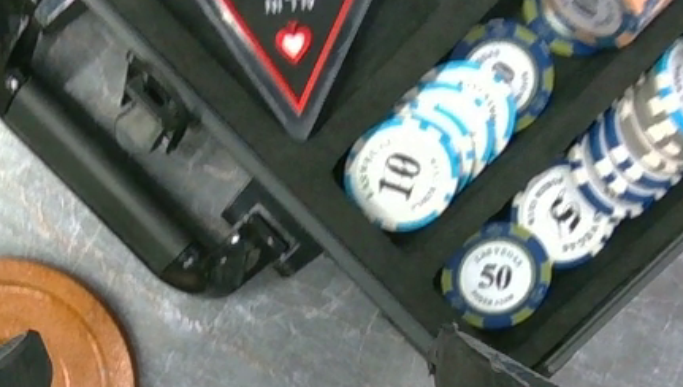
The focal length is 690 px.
depth reading for the spot at (195, 184): 28.3 cm
farthest of the spot at (91, 327) and the spot at (672, 268): the spot at (672, 268)
depth reading for the spot at (579, 183): 25.8 cm
